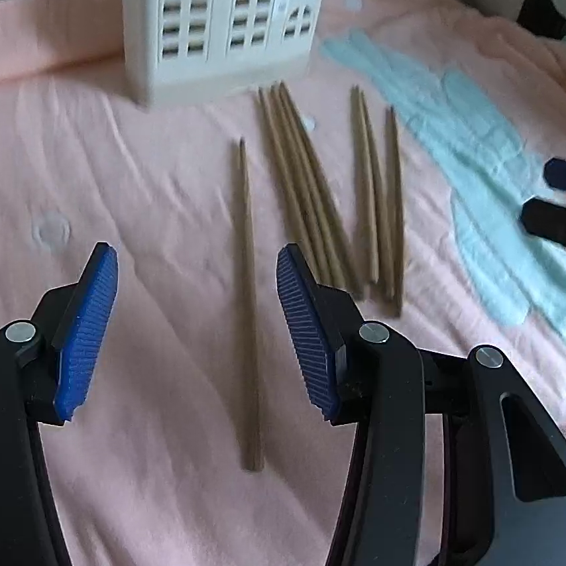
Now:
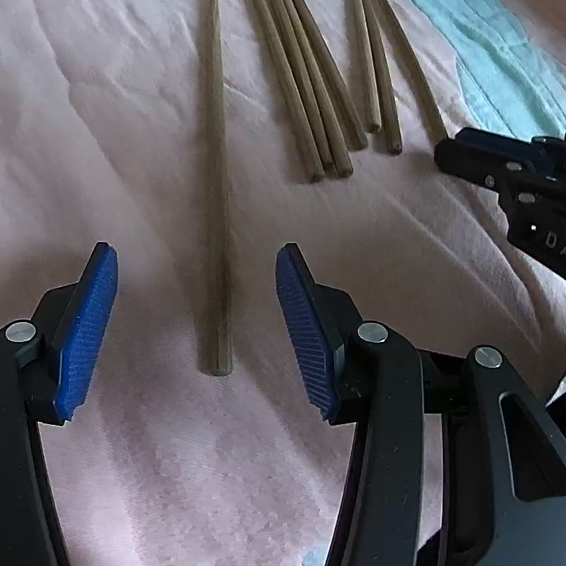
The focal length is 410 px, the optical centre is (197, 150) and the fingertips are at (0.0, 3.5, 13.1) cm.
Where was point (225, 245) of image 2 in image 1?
[258, 383]
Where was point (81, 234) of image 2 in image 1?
[155, 383]
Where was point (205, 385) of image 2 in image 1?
[245, 477]
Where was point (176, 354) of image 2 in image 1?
[226, 459]
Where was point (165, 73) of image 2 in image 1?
[209, 248]
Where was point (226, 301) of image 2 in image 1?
[260, 422]
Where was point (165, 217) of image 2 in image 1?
[214, 365]
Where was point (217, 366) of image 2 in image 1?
[253, 464]
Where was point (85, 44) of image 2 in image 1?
[142, 221]
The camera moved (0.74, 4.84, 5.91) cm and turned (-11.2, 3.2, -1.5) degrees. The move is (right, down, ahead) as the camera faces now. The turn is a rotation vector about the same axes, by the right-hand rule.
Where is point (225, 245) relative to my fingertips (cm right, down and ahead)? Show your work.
Same point in image 1: (258, 383)
Lens distortion: too large to triangulate
Depth by eye ≈ 14.5 cm
Right of the camera = (x − centre x) × depth ÷ focal length = (225 − 197) × 14.5 ÷ 410 = 1.0 cm
Down from the camera = (y − centre y) × depth ÷ focal length = (245 − 150) × 14.5 ÷ 410 = 3.4 cm
Offset = (right, down, depth) − fingertips = (1.0, 3.4, 14.5) − (0.0, 3.5, 13.1) = (1.0, -0.1, 1.4) cm
Would the fingertips close on that exact spot? maybe
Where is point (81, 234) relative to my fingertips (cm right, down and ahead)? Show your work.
Same point in image 1: (155, 383)
Lens distortion: too large to triangulate
Depth by eye ≈ 14.1 cm
Right of the camera ≈ -4.2 cm
Down from the camera ≈ 3.1 cm
Offset = (right, down, depth) − fingertips = (-4.2, 3.1, 14.1) − (0.0, 3.5, 13.1) = (-4.2, -0.4, 1.0) cm
Would the fingertips close on that exact spot? maybe
